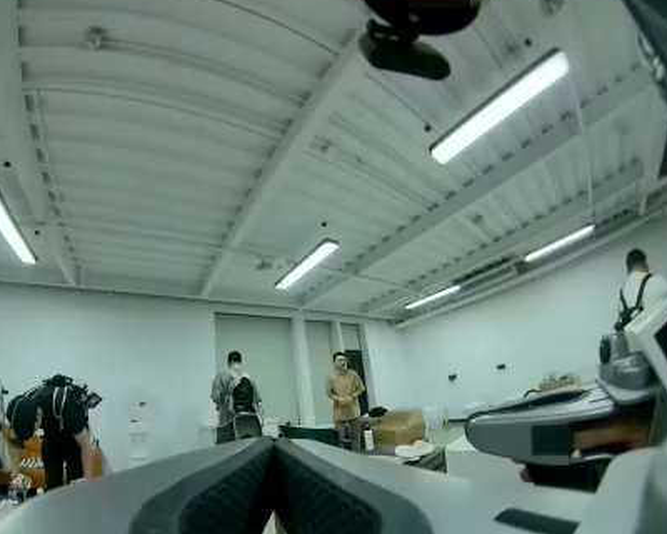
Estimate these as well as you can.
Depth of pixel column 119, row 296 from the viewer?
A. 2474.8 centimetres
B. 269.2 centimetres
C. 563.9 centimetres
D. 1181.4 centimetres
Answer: B
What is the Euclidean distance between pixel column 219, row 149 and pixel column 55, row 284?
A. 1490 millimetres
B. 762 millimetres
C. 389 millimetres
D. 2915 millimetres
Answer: D
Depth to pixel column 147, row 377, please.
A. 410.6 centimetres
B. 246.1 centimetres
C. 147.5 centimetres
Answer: B
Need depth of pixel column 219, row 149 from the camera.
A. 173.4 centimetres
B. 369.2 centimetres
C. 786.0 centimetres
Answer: A
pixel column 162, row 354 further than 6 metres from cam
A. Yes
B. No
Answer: B
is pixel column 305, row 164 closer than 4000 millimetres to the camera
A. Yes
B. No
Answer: A
